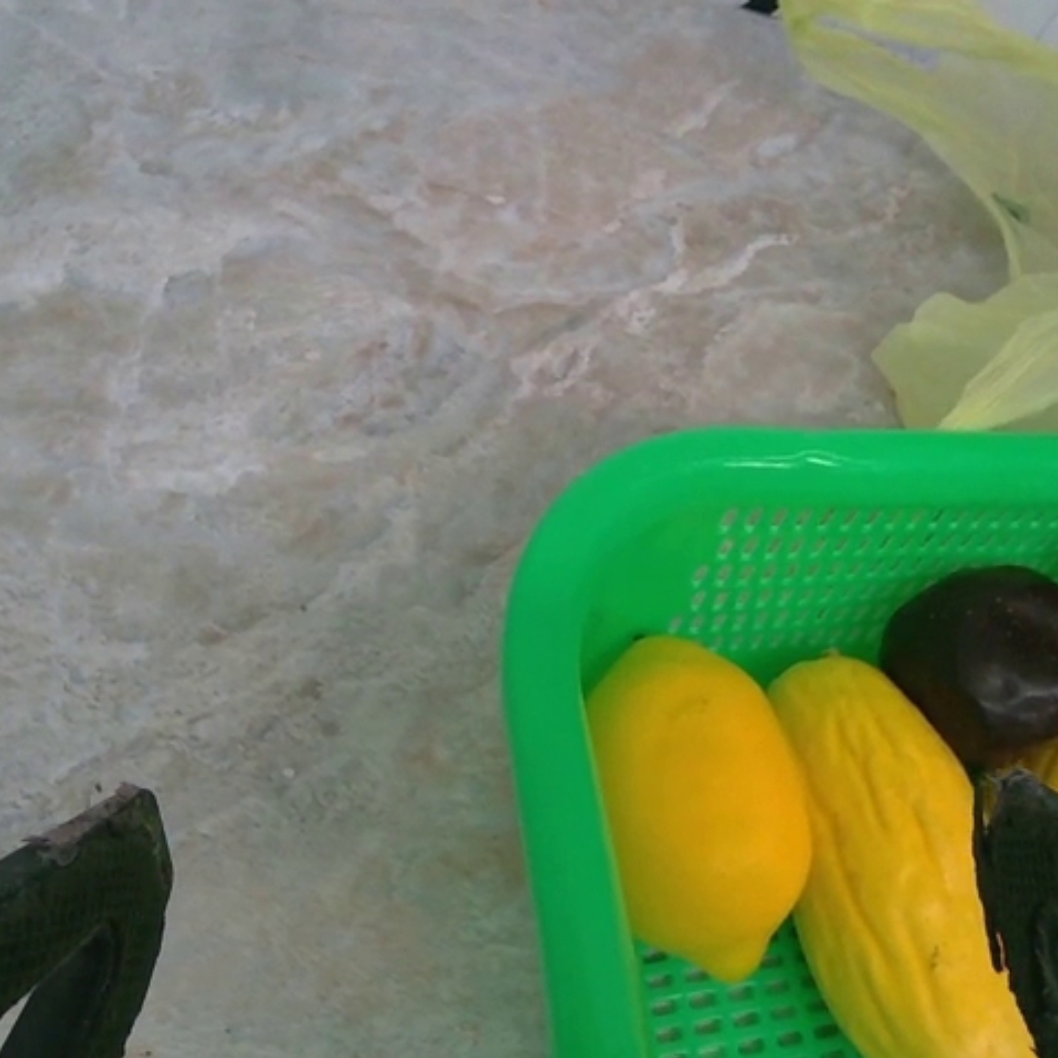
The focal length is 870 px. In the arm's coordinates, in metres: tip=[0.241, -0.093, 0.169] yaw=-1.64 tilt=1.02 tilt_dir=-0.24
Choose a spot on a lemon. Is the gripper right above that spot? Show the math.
Lemon: at (699, 798)
Spot straight below the gripper: (418, 948)
Gap right in the image ≈ 0.058 m
Gap up in the image ≈ 0.030 m
Image right, in the arm's axes = (cos(yaw), sin(yaw)) = (cos(-1.64), sin(-1.64)) = (-0.069, -0.998)
Image up, in the arm's axes = (-sin(yaw), cos(yaw)) = (0.998, -0.069)
Move = gap right * image right + gap up * image up = 0.058 * (-0.069, -0.998) + 0.030 * (0.998, -0.069) = (0.026, -0.060) m
Target = tip + move = (0.241, -0.093) + (0.026, -0.060) = (0.267, -0.153) m
Distance to move = sqrt(0.026^2 + (-0.060)^2) = 0.065 m
Lined up (within 0.02 m)? 0.065 >= 0.02, so no
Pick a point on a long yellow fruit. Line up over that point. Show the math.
Long yellow fruit: at (900, 873)
Spot straight below the gripper: (418, 948)
Gap right in the image ≈ 0.116 m
Gap up in the image ≈ 0.015 m
Image right, in the arm's axes = (cos(yaw), sin(yaw)) = (cos(-1.64), sin(-1.64)) = (-0.069, -0.998)
Image up, in the arm's axes = (-sin(yaw), cos(yaw)) = (0.998, -0.069)
Move = gap right * image right + gap up * image up = 0.116 * (-0.069, -0.998) + 0.015 * (0.998, -0.069) = (0.007, -0.117) m
Target = tip + move = (0.241, -0.093) + (0.007, -0.117) = (0.248, -0.210) m
Distance to move = sqrt(0.007^2 + (-0.117)^2) = 0.117 m
Already lined up (within 0.02 m)? 0.117 >= 0.02, so no
